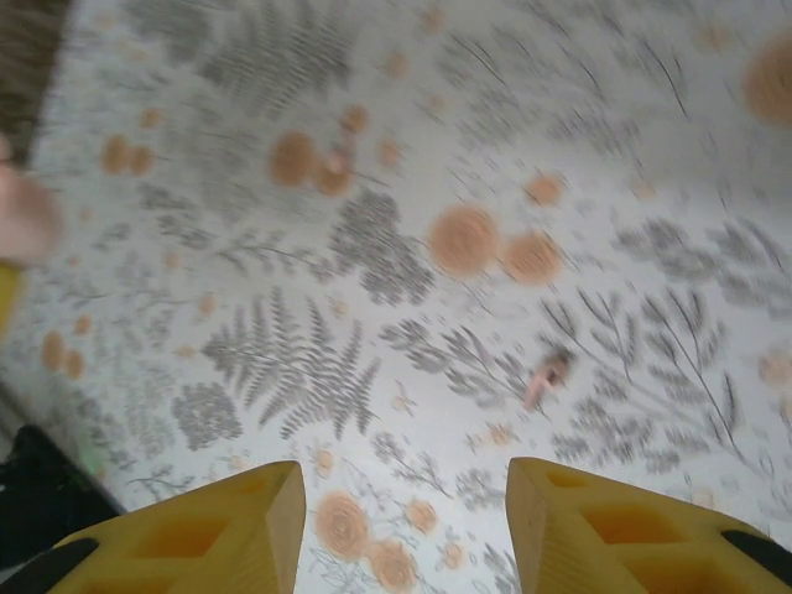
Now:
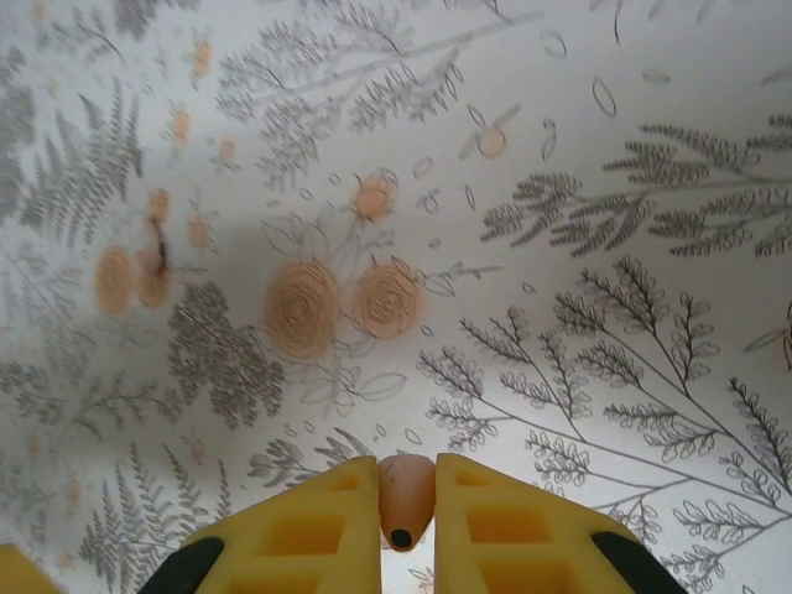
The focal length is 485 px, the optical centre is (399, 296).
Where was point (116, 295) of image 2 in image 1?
[291, 172]
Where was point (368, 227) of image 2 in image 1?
[533, 206]
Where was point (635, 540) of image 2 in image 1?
on the gripper
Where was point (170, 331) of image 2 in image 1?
[337, 217]
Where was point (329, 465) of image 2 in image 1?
[449, 348]
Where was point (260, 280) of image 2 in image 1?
[433, 210]
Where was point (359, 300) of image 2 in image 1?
[510, 251]
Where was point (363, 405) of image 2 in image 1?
[489, 318]
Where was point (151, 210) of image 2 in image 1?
[347, 120]
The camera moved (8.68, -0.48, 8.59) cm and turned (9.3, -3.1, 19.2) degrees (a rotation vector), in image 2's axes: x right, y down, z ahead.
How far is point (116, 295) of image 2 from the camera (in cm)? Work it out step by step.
Match in image 1: (291, 172)
Lens distortion: small
Corrected for the turn = (291, 172) rotated by (-9.3, 3.1, -19.2) degrees = (299, 289)
Disparity in x = 299 - 116 = 183 px
Pixels from centre = 299 - 399 = -100 px
Depth = (focal length * move right - pixels from centre * move ahead) / disparity = (485 * 8.68 - (-100) * 8.59) / 183 = (4209.8 - (-859)) / 183 = 5068.8 / 183 = 27.7 cm
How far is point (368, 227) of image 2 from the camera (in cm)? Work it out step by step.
Match in image 1: (533, 206)
Lens distortion: small
Corrected for the turn = (533, 206) rotated by (-9.3, 3.1, -19.2) degrees = (534, 241)
Disparity in x = 534 - 368 = 166 px
Pixels from centre = 534 - 399 = 135 px
Depth = (focal length * move right - pixels from centre * move ahead) / disparity = (485 * 8.68 - 135 * 8.59) / 166 = (4209.8 - 1159.65) / 166 = 3050.15 / 166 = 18.4 cm
